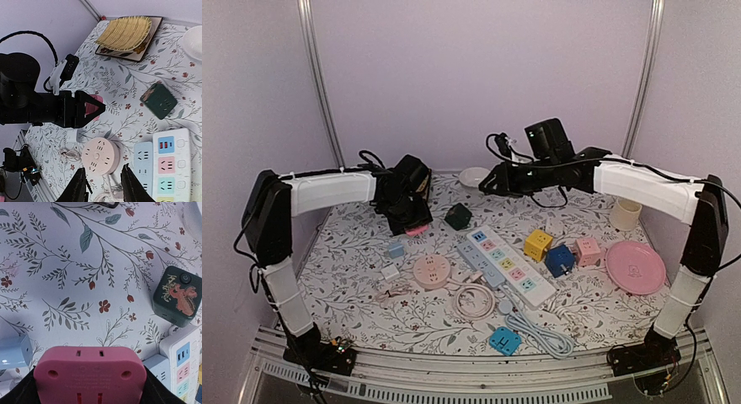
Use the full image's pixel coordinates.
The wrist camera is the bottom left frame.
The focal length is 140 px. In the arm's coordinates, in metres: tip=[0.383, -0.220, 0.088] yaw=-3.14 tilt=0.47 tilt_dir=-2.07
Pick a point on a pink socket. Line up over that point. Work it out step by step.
Pink socket: at (89, 374)
Where the gripper would land: (89, 373)
Error right in the image ≈ -0.005 m
Error up in the image ≈ 0.013 m
Image right, in the arm's axes = (cos(yaw), sin(yaw)) = (cos(-3.14), sin(-3.14)) = (-1.000, -0.002)
Image up, in the arm's axes = (-sin(yaw), cos(yaw)) = (0.002, -1.000)
Move = error right × image right + error up × image up = -0.005 × (-1.000, -0.002) + 0.013 × (0.002, -1.000) = (0.005, -0.013) m
New position = tip + move = (0.383, -0.220) + (0.005, -0.013) = (0.388, -0.233) m
Distance to move = √(0.005² + (-0.013)²) = 0.014 m
Lined up already (within 0.02 m)? 0.014 < 0.02, so yes
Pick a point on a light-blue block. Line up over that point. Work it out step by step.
Light-blue block: at (8, 351)
Where the gripper would land: (89, 373)
Error right in the image ≈ -0.071 m
Error up in the image ≈ 0.001 m
Image right, in the arm's axes = (cos(yaw), sin(yaw)) = (cos(-3.14), sin(-3.14)) = (-1.000, -0.002)
Image up, in the arm's axes = (-sin(yaw), cos(yaw)) = (0.002, -1.000)
Move = error right × image right + error up × image up = -0.071 × (-1.000, -0.002) + 0.001 × (0.002, -1.000) = (0.071, -0.001) m
New position = tip + move = (0.383, -0.220) + (0.071, -0.001) = (0.454, -0.221) m
Distance to move = √(0.071² + (-0.001)²) = 0.071 m
Lined up already (within 0.02 m)? 0.071 ≥ 0.02, so no
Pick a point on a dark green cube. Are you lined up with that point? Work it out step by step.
Dark green cube: at (178, 295)
Where the gripper would land: (89, 373)
Error right in the image ≈ 0.110 m
Error up in the image ≈ 0.056 m
Image right, in the arm's axes = (cos(yaw), sin(yaw)) = (cos(-3.14), sin(-3.14)) = (-1.000, -0.002)
Image up, in the arm's axes = (-sin(yaw), cos(yaw)) = (0.002, -1.000)
Move = error right × image right + error up × image up = 0.110 × (-1.000, -0.002) + 0.056 × (0.002, -1.000) = (-0.110, -0.056) m
New position = tip + move = (0.383, -0.220) + (-0.110, -0.056) = (0.273, -0.276) m
Distance to move = √((-0.110)² + (-0.056)²) = 0.123 m
Lined up (within 0.02 m)? 0.123 ≥ 0.02, so no
